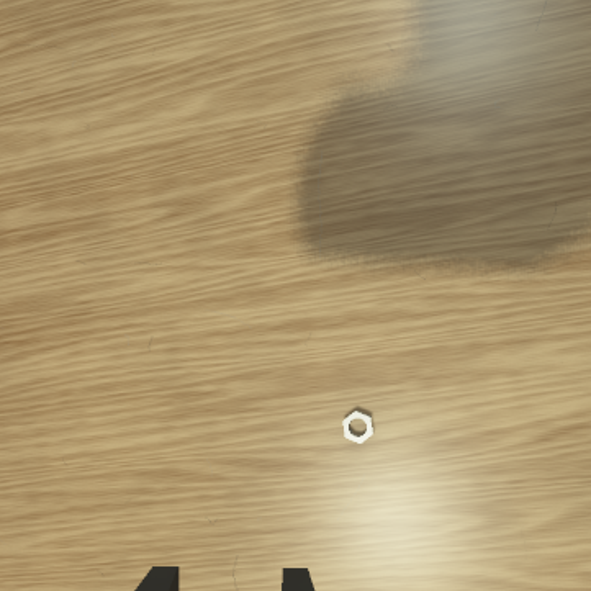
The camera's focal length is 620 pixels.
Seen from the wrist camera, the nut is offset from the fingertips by 0.044 meters to the right.
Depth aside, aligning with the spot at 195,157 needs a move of 0.052 meters to the left and 0.113 meters up.
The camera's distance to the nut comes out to 0.355 meters.
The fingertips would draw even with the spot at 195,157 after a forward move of 0.305 meters.
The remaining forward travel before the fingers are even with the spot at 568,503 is 0.224 meters.
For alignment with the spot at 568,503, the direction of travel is right.
